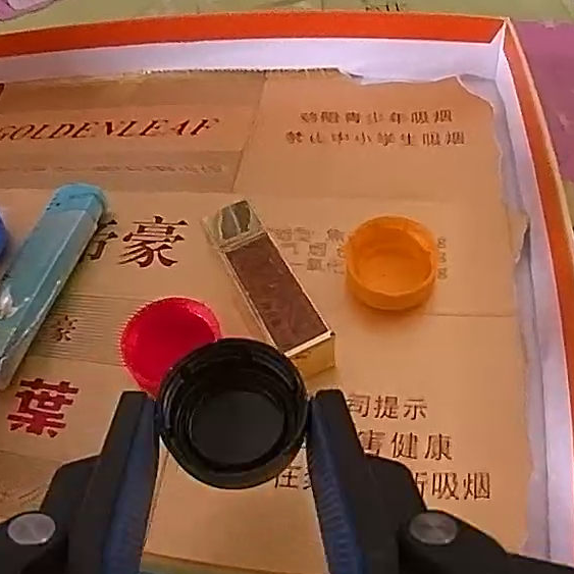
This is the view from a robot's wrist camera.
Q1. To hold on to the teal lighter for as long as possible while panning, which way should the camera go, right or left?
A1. Left.

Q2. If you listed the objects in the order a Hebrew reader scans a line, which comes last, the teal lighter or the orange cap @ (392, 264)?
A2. The teal lighter.

